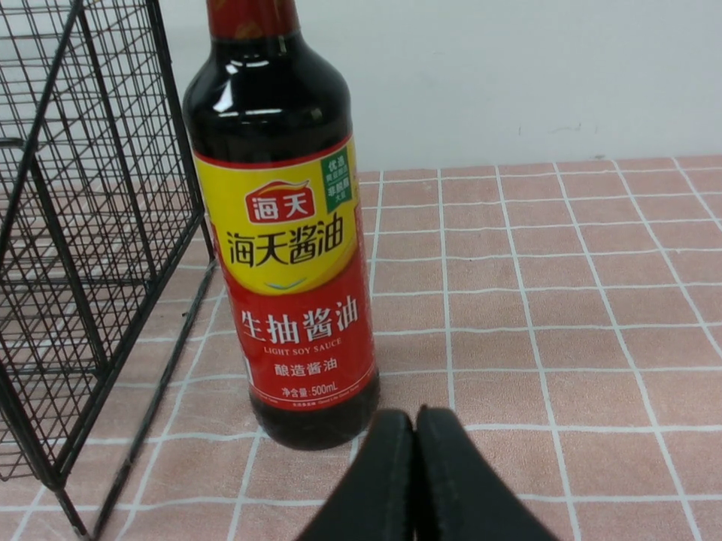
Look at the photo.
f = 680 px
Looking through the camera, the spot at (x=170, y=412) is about 35.6 centimetres away.
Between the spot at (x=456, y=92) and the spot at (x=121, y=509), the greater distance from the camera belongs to the spot at (x=456, y=92).
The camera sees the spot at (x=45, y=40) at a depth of 53.0 centimetres.
